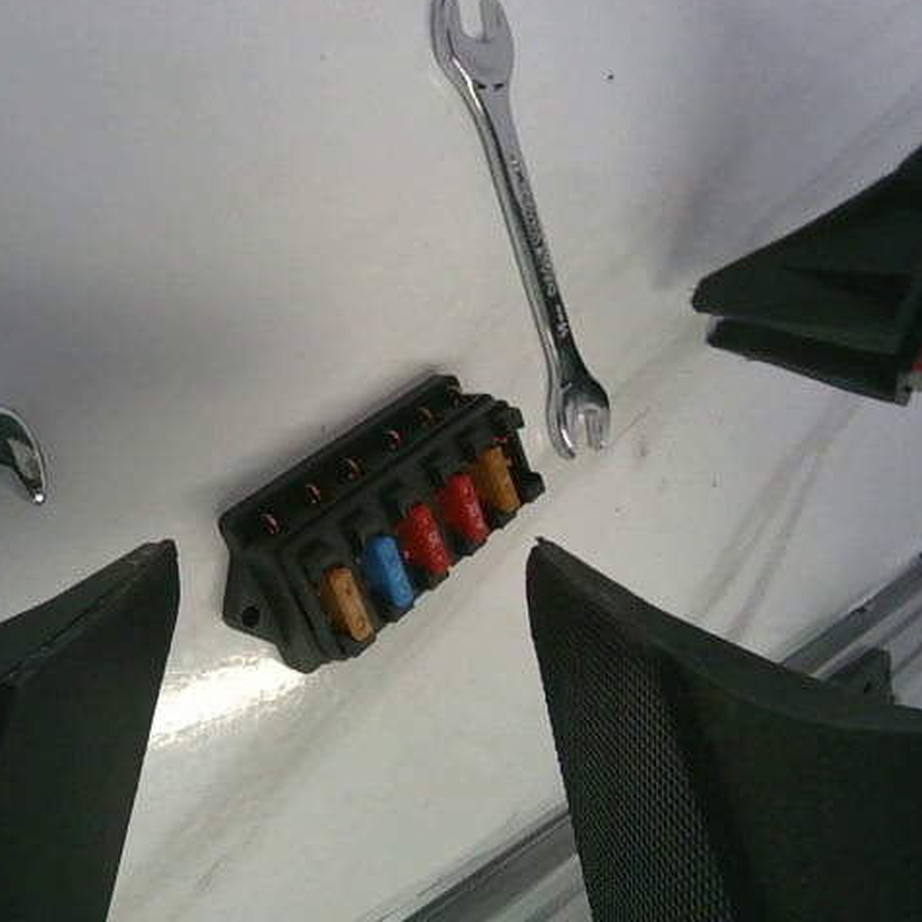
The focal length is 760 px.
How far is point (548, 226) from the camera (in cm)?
28.8
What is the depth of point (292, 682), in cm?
22.3
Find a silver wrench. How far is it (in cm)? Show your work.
Location: (478, 66)
Edge pixels: (472, 39), (576, 429)
Span in pixels = sqrt((576 - 472)^2 + (429 - 39)^2) = 404 px
True span: about 14.4 cm
Depth = focal length * true span / span in pixels = 760 * 14.4 / 404 = 27.1 cm
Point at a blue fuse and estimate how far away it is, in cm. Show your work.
Location: (383, 561)
Edge pixels: (374, 536), (398, 606)
Span in pixels = sqrt((398 - 374)^2 + (606 - 536)^2) = 74 px
True span: about 2.0 cm
Depth = focal length * true span / span in pixels = 760 * 2.0 / 74 = 20.5 cm
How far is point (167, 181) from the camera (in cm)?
19.4
